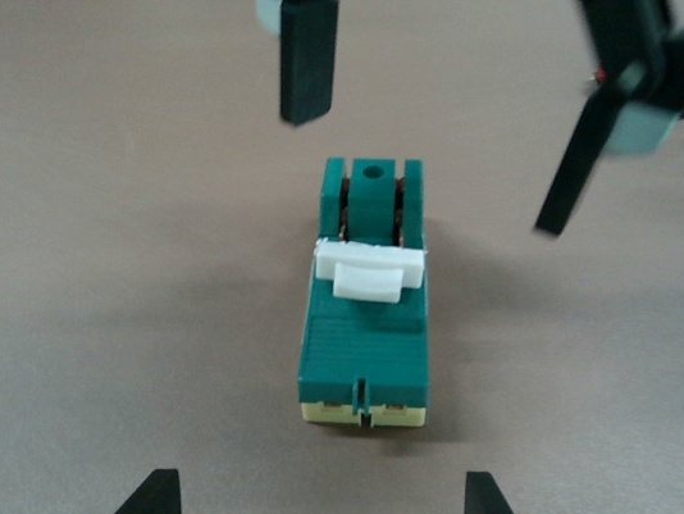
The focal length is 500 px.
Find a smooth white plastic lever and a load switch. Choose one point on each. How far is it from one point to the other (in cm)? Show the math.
Smooth white plastic lever: pixel (370, 268), depth: about 17.2 cm
Load switch: pixel (364, 308), depth: about 17.9 cm
Difference across the image: about 1.4 cm
Depth difference = 17.9 - 17.2 = 0.7 cm
Total distance = sqrt(difference across the image^2 + depth difference^2) = sqrt(1.4^2 + 0.7^2) = 1.6 cm
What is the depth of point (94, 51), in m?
0.401
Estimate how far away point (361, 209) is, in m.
0.195
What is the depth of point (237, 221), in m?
0.259
